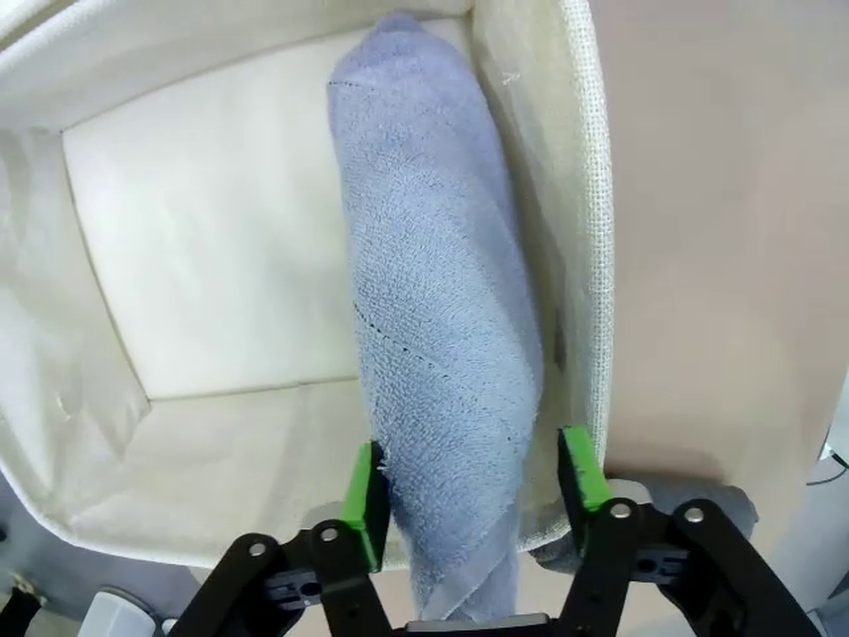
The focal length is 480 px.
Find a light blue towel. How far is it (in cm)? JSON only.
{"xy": [431, 292], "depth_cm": 15.0}
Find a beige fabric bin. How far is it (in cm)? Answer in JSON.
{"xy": [584, 239], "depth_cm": 12.6}
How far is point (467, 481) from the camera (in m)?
0.128
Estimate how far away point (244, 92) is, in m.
0.223
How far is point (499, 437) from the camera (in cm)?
13.4
